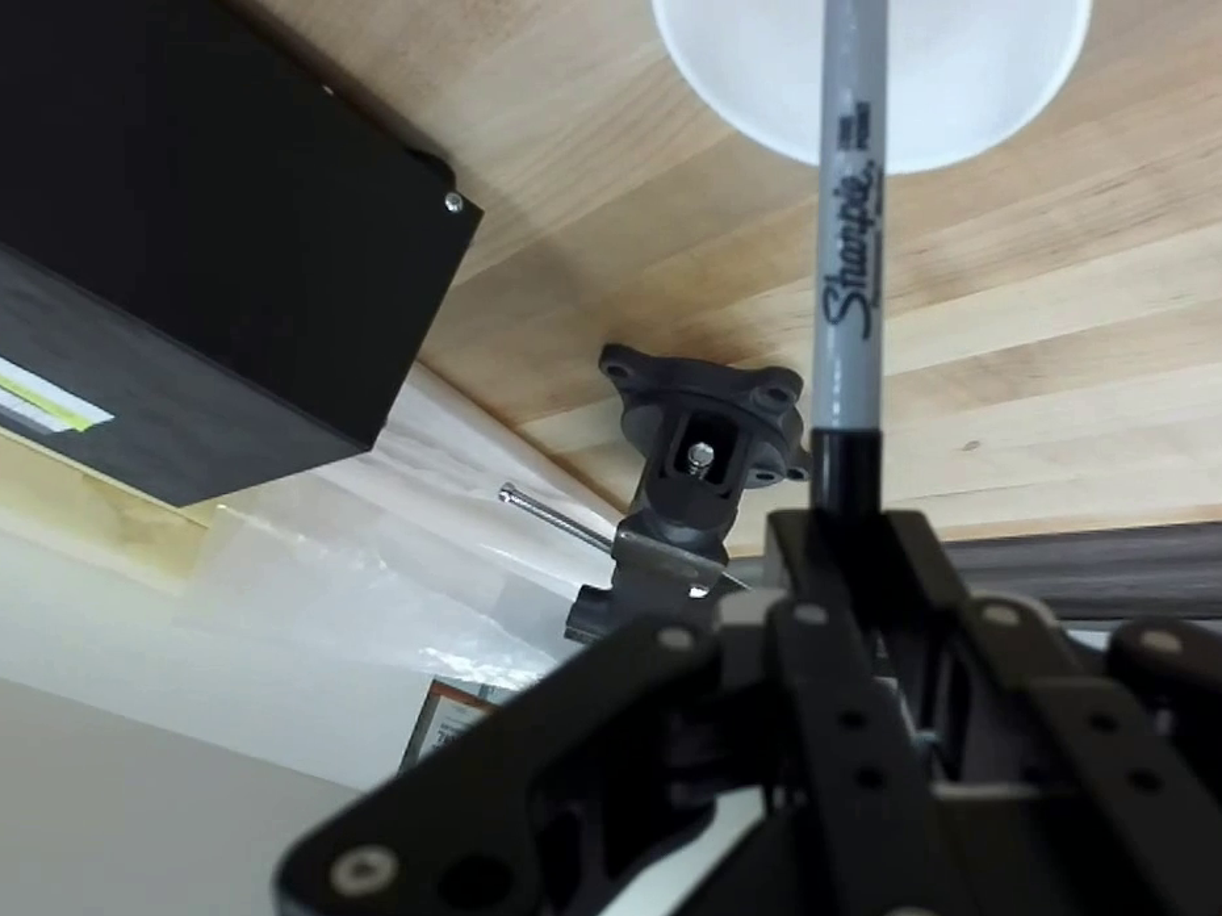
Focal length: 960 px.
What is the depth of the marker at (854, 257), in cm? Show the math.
Actual span ~ 1.1 cm
Endpoints: (818, 257), (882, 258)
Span in the image = sqrt((882 - 818)**2 + (258 - 257)**2) = 64 px
Depth = focal length * actual span / span in the image = 960 * 1.1 / 64 = 16.5 cm
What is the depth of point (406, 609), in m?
0.873
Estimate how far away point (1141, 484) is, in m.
0.533
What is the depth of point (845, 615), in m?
0.128
